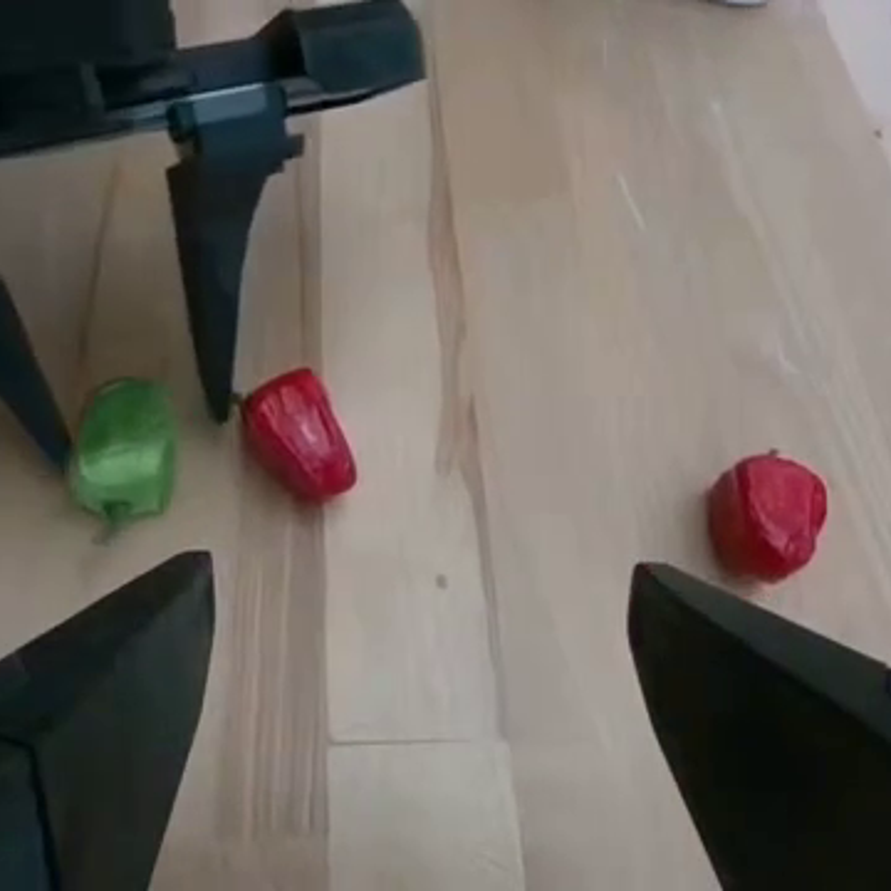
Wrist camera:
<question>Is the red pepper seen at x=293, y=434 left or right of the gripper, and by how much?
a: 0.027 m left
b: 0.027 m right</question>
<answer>a</answer>
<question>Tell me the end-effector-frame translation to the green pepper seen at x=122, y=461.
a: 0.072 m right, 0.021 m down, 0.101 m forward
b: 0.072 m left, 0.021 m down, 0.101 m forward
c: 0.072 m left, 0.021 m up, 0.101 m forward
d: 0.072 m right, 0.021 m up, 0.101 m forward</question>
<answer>b</answer>
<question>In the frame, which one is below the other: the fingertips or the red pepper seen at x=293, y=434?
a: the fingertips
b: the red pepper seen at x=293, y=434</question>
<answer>a</answer>
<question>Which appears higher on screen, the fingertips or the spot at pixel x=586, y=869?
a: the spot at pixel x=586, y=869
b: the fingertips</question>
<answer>b</answer>
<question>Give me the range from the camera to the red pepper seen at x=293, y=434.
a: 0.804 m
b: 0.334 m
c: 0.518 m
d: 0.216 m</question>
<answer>d</answer>
